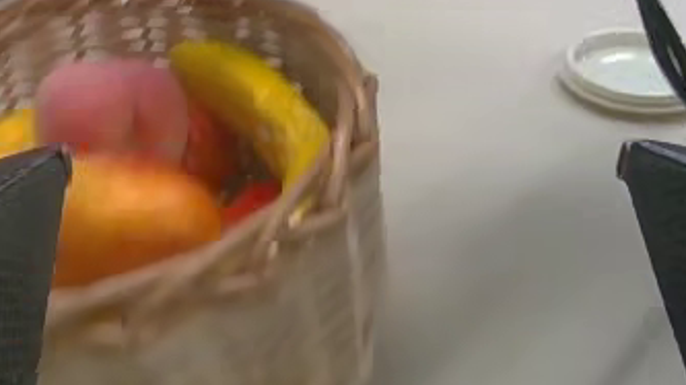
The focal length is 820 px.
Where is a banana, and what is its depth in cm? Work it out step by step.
Pixel: (244, 106)
Edges: (225, 125), (279, 71)
Size in pixels = sqrt((279 - 225)^2 + (125 - 71)^2) = 76 px
Physical size ≈ 2.9 cm
Distance from the camera = focal length * physical size / size in pixels = 820 * 2.9 / 76 = 31.3 cm
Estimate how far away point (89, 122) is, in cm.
29.3
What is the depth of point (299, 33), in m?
0.30
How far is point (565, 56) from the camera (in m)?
0.52
